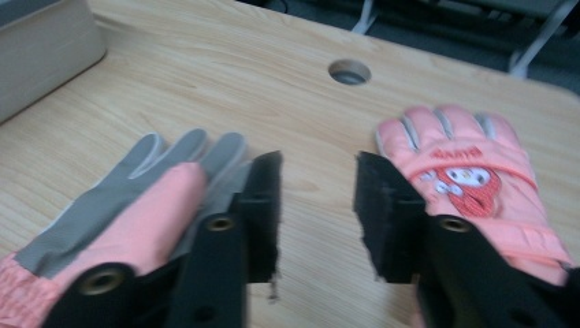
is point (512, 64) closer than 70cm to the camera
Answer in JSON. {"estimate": false}
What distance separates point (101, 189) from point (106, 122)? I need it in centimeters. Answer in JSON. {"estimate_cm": 10.4}
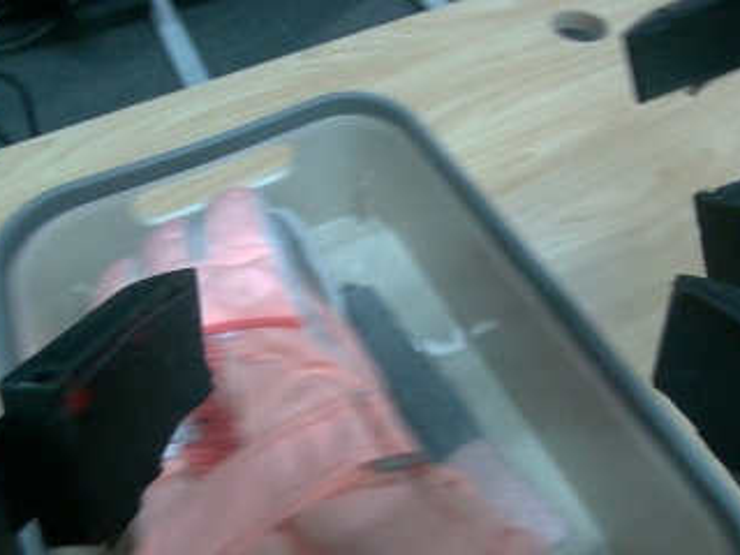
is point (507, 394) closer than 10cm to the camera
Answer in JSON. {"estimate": false}
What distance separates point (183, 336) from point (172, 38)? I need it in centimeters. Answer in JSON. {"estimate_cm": 158.9}
